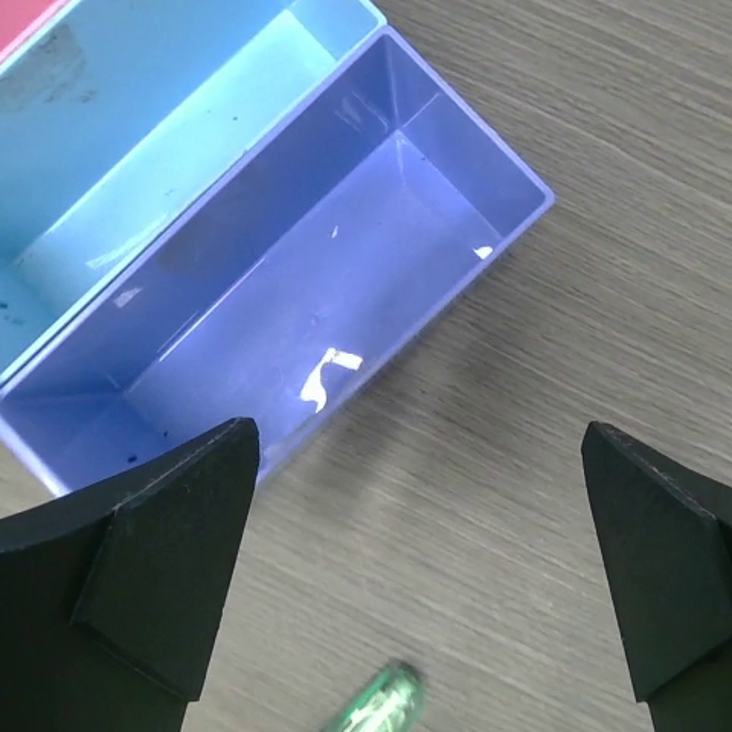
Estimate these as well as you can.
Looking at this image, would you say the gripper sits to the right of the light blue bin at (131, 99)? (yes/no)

Yes.

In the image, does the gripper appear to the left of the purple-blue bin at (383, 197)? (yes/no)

No.

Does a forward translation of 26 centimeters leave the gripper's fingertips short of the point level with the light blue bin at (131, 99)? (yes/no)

No.

